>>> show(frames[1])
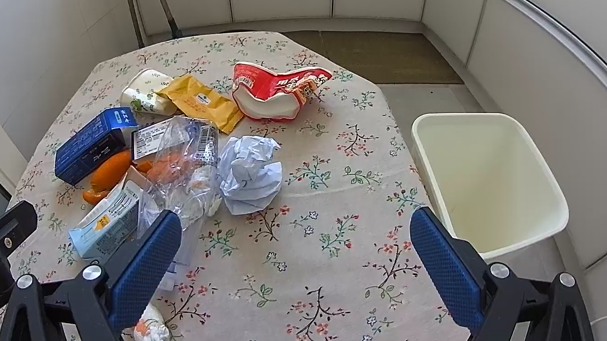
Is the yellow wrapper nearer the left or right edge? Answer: left
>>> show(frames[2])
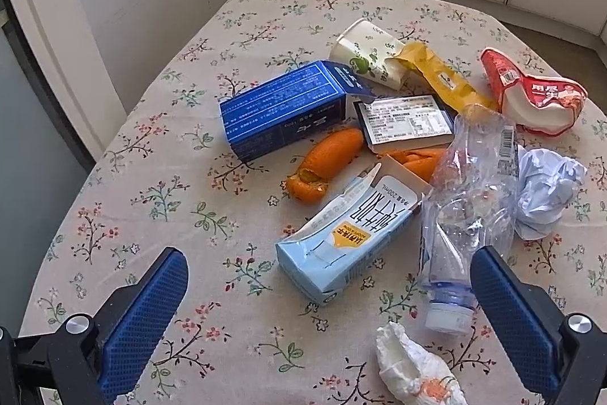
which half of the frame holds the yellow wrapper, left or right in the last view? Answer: right
